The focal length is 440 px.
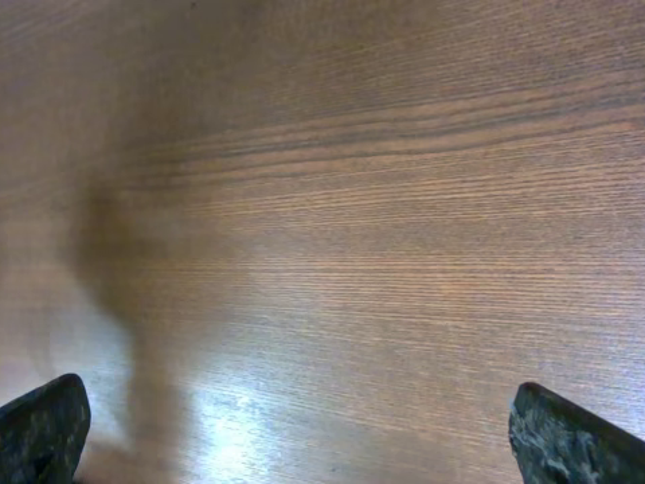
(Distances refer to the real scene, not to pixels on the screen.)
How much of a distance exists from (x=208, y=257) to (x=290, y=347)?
0.099 meters

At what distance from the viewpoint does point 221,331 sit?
35.4 centimetres

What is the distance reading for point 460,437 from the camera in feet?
0.904

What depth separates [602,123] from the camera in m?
0.226

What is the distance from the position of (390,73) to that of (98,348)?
0.376 meters

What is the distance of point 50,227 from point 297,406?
323mm

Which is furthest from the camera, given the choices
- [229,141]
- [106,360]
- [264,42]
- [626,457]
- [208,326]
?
[106,360]

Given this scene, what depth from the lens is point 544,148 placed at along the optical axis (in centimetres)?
23.8

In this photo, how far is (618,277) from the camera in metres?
0.230

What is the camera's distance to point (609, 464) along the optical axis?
68 mm

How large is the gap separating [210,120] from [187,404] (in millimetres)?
244

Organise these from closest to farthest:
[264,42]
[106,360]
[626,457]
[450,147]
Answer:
[626,457] → [450,147] → [264,42] → [106,360]

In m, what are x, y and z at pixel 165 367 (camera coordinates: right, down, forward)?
(-0.141, 0.113, 0.387)

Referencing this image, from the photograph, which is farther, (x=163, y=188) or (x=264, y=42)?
(x=163, y=188)

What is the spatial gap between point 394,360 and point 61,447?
9.16 inches

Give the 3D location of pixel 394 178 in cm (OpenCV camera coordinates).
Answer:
(4.5, -4.0, 27.7)

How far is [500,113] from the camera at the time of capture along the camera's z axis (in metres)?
0.246

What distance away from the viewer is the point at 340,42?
11.13 inches

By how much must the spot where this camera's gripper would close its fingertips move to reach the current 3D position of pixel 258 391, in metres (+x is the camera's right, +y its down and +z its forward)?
(-0.046, 0.084, 0.248)

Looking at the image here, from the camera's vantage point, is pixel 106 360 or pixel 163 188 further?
pixel 106 360

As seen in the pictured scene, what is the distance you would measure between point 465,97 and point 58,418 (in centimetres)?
24.7

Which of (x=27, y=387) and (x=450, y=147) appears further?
(x=27, y=387)

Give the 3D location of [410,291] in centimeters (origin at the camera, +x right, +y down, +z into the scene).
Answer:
(5.5, 3.1, 27.9)

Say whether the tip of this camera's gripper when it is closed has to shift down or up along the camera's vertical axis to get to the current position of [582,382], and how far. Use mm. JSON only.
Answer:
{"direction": "down", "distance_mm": 42}

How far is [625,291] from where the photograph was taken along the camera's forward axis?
22.9 centimetres

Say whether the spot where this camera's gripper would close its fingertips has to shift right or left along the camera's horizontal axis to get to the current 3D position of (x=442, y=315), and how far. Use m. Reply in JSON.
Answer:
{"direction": "right", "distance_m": 0.078}

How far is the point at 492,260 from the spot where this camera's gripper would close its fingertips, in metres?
0.192
